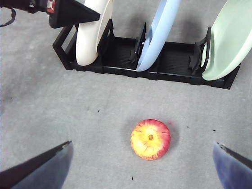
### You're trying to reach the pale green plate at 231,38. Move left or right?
right

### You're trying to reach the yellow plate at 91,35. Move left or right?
left

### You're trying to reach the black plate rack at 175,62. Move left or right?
right

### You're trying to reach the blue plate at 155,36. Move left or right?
right

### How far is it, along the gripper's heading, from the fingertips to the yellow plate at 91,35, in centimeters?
29.2 cm

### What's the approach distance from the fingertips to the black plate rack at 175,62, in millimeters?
395 mm

